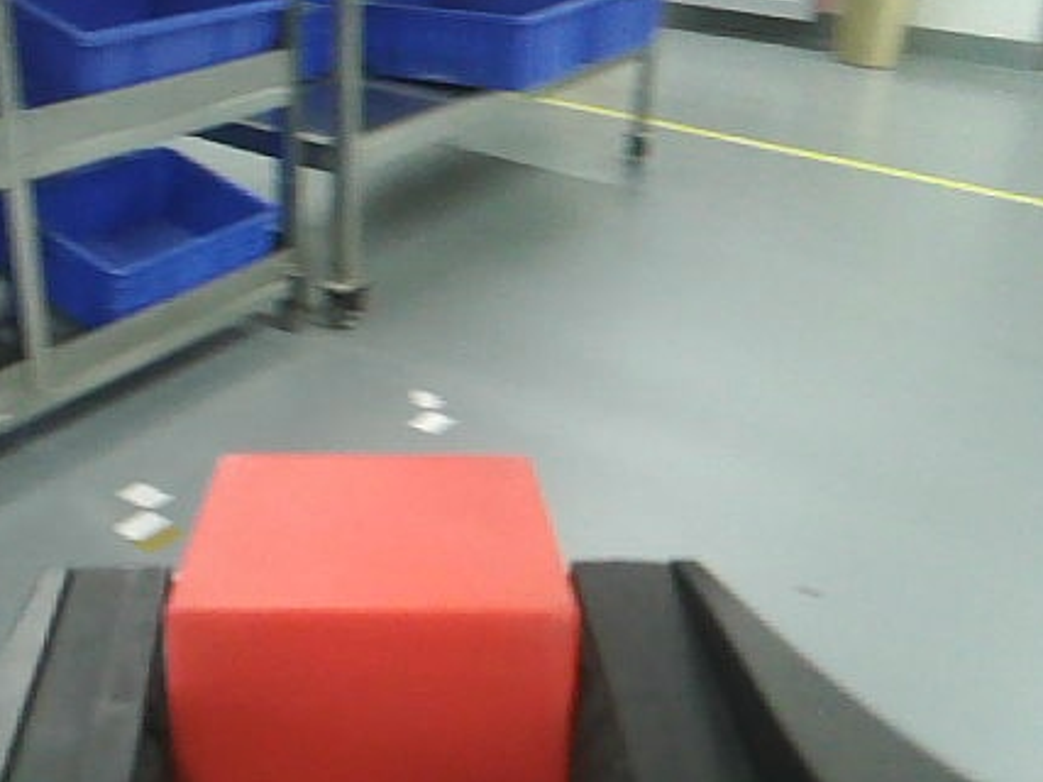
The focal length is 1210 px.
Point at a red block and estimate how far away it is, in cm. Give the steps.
Location: (377, 626)
Endpoints: (168, 697), (571, 701)
Size in the image = sqrt((571 - 168)^2 + (701 - 697)^2) = 403 px
Actual size: about 3.2 cm
Distance = focal length * actual size / size in the image = 1210 * 3.2 / 403 = 9.6 cm
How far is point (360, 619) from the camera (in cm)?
9.4
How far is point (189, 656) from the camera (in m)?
0.095
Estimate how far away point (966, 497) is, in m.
1.942
